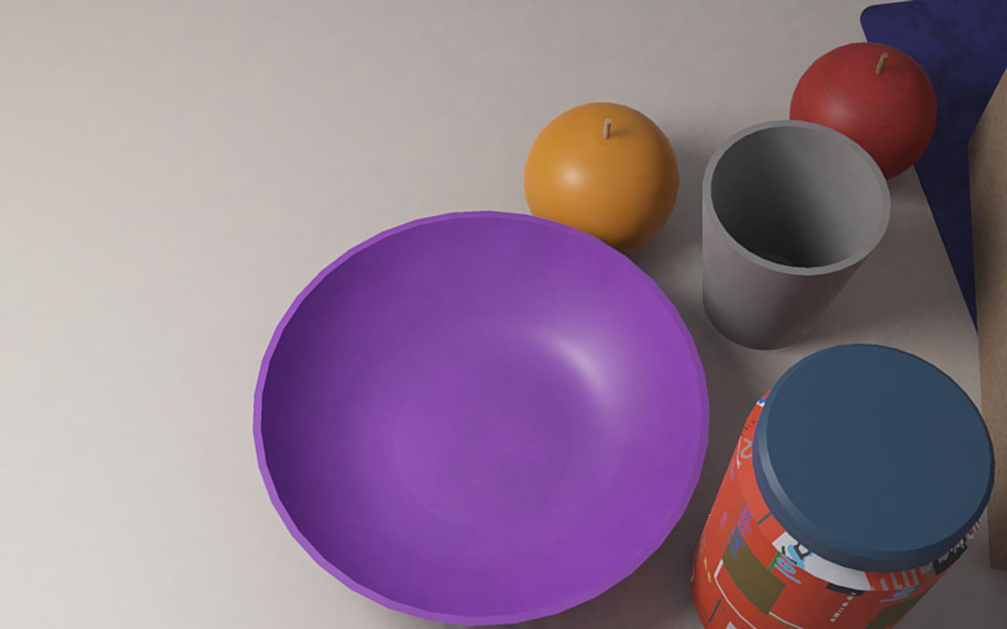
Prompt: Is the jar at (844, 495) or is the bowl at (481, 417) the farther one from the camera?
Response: The bowl.

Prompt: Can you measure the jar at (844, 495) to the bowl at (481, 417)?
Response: 18.9 centimetres.

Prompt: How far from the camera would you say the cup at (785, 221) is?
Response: 54.4 centimetres.

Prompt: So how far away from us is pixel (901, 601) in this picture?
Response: 38.8 centimetres.

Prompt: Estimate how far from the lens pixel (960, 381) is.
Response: 53.7 centimetres.

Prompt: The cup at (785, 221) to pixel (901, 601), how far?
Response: 19.9 centimetres.

